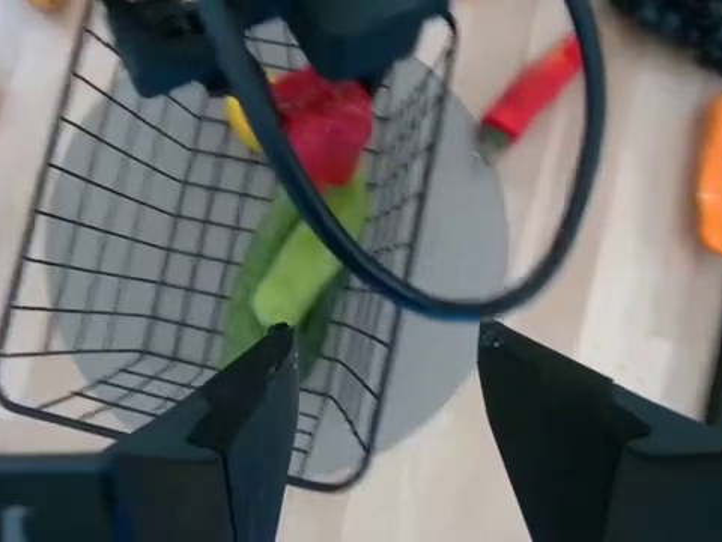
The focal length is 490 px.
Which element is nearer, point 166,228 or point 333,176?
point 333,176

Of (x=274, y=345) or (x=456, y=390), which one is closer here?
(x=274, y=345)

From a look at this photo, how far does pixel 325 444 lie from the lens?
38.2cm

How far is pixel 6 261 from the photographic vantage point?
0.395 metres

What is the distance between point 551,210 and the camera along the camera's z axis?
395 mm

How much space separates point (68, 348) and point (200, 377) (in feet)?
0.378

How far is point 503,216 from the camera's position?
1.292ft

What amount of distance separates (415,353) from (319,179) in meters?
0.160

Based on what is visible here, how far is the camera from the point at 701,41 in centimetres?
37.6

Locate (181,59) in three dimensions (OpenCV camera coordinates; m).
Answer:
(-0.072, -0.084, 0.189)

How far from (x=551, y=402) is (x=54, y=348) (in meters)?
0.424

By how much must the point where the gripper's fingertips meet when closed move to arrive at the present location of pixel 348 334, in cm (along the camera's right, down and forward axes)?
(-1.6, 3.2, 27.7)

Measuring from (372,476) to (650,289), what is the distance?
261 millimetres

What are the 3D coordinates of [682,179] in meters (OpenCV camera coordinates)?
(0.254, -0.072, 0.396)

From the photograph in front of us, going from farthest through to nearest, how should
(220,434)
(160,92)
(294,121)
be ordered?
(294,121) → (160,92) → (220,434)

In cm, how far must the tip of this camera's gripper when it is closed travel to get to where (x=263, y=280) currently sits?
25.0

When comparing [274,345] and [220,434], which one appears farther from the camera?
[274,345]

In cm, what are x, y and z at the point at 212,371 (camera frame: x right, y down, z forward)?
(-12.0, 8.0, 38.5)

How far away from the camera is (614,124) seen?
40.0cm

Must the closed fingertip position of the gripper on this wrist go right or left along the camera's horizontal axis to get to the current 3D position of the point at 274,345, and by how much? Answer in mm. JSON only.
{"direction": "left", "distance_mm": 21}

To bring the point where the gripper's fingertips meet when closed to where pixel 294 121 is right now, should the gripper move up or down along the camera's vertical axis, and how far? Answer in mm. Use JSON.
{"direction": "up", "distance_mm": 103}

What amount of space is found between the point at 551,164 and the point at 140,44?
1.053 ft

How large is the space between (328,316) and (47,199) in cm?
26.2

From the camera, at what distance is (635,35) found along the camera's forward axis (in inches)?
15.95

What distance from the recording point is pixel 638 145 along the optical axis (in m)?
0.399

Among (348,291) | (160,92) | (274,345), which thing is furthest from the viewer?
(348,291)

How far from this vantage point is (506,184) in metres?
0.397
